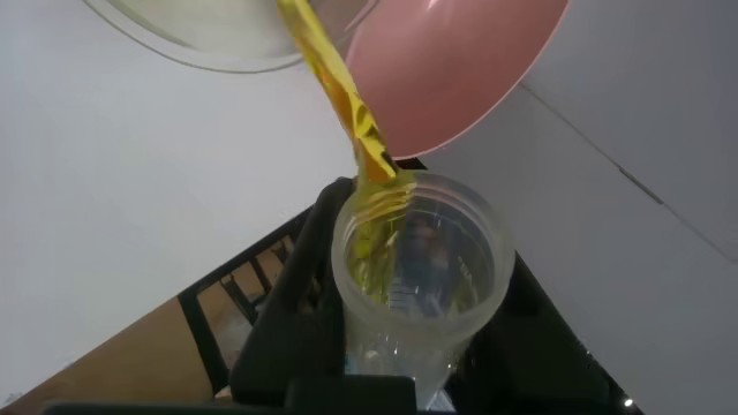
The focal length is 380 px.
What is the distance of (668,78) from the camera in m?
0.254

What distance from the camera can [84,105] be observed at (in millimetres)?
180

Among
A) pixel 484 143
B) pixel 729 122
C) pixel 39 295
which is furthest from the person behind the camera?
pixel 484 143

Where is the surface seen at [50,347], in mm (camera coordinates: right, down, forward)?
(-269, 116, 315)

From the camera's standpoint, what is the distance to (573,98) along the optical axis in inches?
13.53

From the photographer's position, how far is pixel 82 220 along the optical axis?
23.1 cm

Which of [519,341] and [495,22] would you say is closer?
[519,341]

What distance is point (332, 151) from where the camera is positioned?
0.325 metres

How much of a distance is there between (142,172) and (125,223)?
4.8 cm

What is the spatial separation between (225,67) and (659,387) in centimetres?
53.7

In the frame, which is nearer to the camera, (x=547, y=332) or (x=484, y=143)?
(x=547, y=332)

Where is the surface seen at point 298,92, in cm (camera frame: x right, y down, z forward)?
(-4.6, -8.0, 25.2)

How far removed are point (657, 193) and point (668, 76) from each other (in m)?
0.114

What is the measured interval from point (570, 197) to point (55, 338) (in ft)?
1.674

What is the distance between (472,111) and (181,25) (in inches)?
7.19

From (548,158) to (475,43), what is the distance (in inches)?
8.48

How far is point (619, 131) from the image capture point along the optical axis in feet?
1.043

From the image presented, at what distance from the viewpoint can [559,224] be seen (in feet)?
1.456

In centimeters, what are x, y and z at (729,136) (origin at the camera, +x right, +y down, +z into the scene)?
(23.6, -4.9, 24.1)

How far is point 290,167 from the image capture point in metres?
0.310

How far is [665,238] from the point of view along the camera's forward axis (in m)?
0.340

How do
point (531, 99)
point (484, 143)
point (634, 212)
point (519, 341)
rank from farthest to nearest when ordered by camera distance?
point (484, 143) → point (531, 99) → point (634, 212) → point (519, 341)

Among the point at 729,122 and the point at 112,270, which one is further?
the point at 112,270
